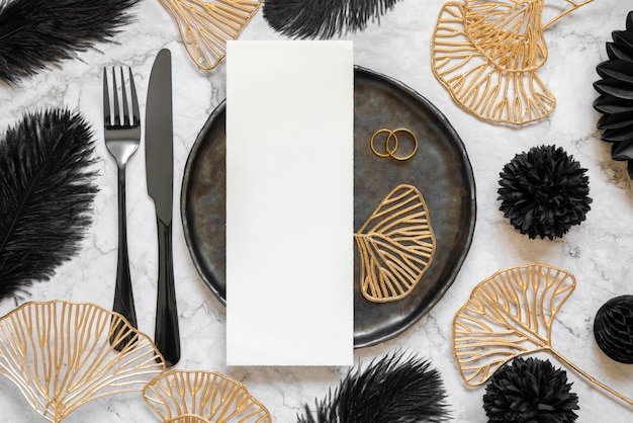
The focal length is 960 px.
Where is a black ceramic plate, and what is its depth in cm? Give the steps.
Location: (369, 191)
Edge pixels: (181, 203), (474, 193)
Span in pixels = √((474 - 181)² + (203 - 193)²) = 293 px
Actual span ≈ 21.6 cm
Distance from the camera = focal length × actual span / span in pixels = 960 × 21.6 / 293 = 70.8 cm
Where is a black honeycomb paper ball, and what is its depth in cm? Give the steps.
Location: (544, 192)
Edge pixels: (514, 158), (573, 225)
Span in pixels = √((573 - 514)² + (225 - 158)²) = 89 px
Actual span ≈ 6.3 cm
Distance from the camera = focal length × actual span / span in pixels = 960 × 6.3 / 89 = 68.0 cm
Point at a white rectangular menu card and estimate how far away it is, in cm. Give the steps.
Location: (290, 201)
Edge pixels: (287, 362), (290, 40)
Span in pixels = √((290 - 287)² + (362 - 40)²) = 322 px
Actual span ≈ 23.3 cm
Distance from the camera = focal length × actual span / span in pixels = 960 × 23.3 / 322 = 69.5 cm
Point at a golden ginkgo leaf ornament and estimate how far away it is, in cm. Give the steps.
Location: (395, 246)
Edge pixels: (380, 302), (412, 185)
Span in pixels = √((412 - 380)² + (302 - 185)²) = 121 px
Actual span ≈ 8.8 cm
Distance from the camera = focal length × actual span / span in pixels = 960 × 8.8 / 121 = 69.8 cm
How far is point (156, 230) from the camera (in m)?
0.707
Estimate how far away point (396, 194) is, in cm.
70.5
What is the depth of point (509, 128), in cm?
70.9
